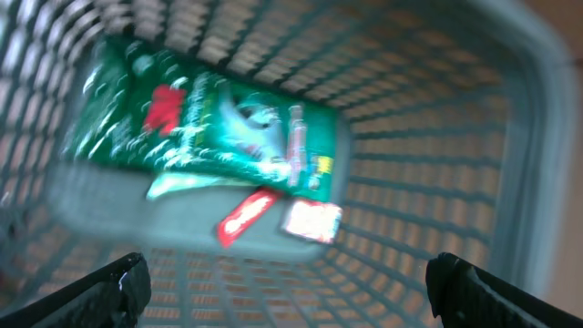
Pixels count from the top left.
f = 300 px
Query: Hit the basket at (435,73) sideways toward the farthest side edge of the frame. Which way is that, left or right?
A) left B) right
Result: A)
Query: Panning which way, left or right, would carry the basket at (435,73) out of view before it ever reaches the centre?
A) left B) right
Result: A)
